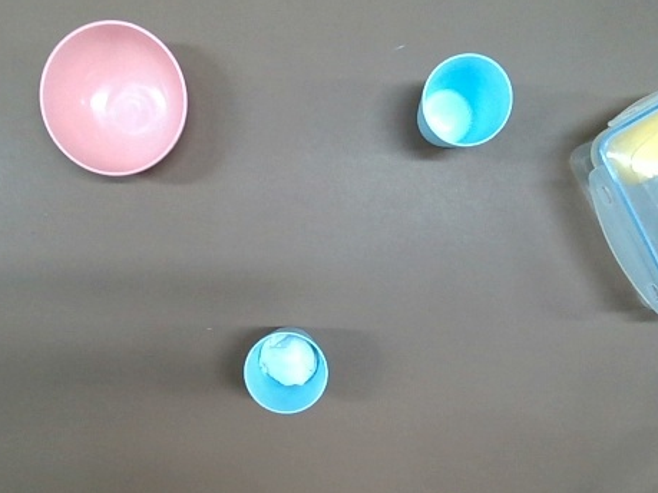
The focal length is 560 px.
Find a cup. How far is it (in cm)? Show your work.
Location: (466, 102)
Edges: (465, 53), (465, 146)
Size in pixels = 146 − 53 = 93 px
Real size ≈ 8.3 cm
Depth = focal length × real size ÷ size in pixels = 560 × 8.3 ÷ 93 = 50.0 cm
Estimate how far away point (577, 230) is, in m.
0.56
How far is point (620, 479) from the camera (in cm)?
60.0
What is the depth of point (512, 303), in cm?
57.3
